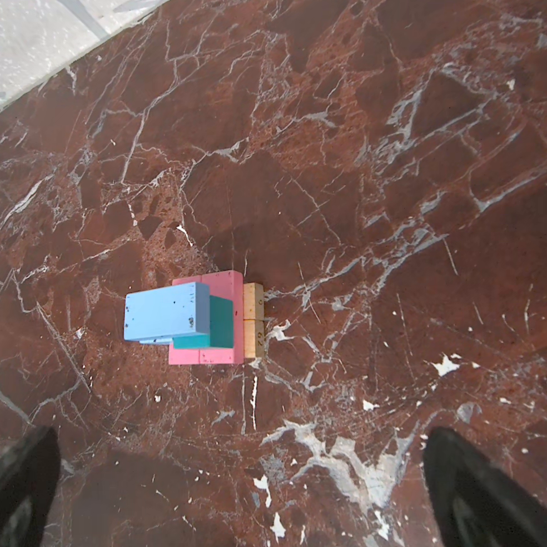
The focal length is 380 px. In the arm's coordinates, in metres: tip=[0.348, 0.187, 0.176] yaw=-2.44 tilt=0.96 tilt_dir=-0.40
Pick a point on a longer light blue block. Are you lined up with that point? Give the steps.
Longer light blue block: at (167, 312)
Spot straight below the gripper: (384, 405)
Error right in the picture: about -0.106 m
Error up in the picture: about 0.051 m
Picture right, in the arm's axes = (cos(yaw), sin(yaw)) = (cos(-2.44), sin(-2.44)) = (-0.764, -0.645)
Picture up, in the arm's axes = (-sin(yaw), cos(yaw)) = (0.645, -0.764)
Move = error right * picture right + error up * picture up = -0.106 * (-0.764, -0.645) + 0.051 * (0.645, -0.764) = (0.114, 0.029) m
Target = tip + move = (0.348, 0.187) + (0.114, 0.029) = (0.462, 0.216) m
Length of the move = sqrt(0.114^2 + 0.029^2) = 0.118 m
Lined up (within 0.02 m)? 0.118 >= 0.02, so no
